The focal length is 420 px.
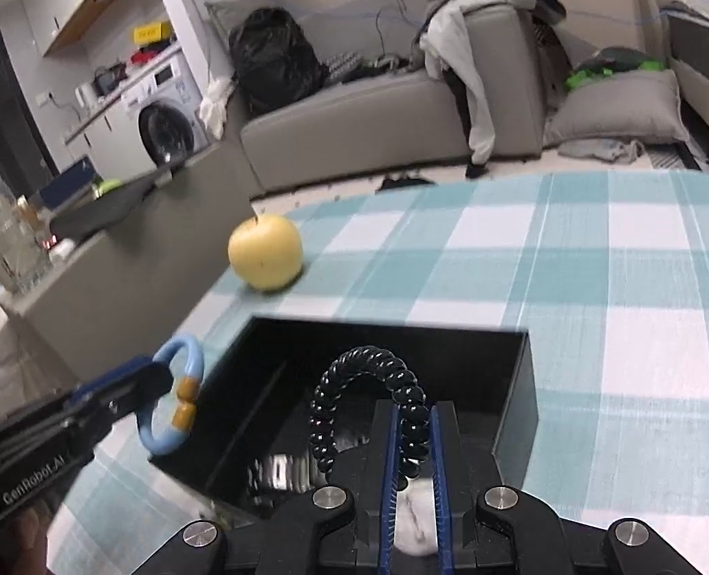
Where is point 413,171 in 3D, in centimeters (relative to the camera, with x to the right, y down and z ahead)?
(20.2, -41.2, 145.1)

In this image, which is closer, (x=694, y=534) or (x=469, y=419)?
(x=694, y=534)

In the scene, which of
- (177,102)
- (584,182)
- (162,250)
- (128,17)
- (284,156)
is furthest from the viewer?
(128,17)

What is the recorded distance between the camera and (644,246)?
28.4 centimetres

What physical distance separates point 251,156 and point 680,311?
5.568 feet

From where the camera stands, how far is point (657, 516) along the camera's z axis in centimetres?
14.0

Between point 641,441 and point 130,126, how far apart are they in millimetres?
2758

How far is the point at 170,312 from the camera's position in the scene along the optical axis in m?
0.503

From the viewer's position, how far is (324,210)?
557mm

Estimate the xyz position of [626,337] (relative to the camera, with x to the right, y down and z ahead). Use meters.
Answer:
(0.172, 0.031, 0.230)

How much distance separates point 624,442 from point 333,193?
1478 millimetres

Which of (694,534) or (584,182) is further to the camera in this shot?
(584,182)

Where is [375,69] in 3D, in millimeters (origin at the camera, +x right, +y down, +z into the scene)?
(54, -823, 1447)

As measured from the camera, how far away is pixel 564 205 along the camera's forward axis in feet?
1.216

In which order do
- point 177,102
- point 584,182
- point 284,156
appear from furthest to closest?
point 177,102 → point 284,156 → point 584,182

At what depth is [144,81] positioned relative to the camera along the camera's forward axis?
6.290 ft

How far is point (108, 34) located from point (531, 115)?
120.99 inches

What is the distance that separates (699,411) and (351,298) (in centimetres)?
28.8

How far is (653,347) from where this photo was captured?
8.42 inches

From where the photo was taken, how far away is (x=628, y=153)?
3.414ft

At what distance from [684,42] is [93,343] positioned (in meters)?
1.713

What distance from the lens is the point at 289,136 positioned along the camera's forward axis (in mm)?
1539

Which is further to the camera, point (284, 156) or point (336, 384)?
point (284, 156)
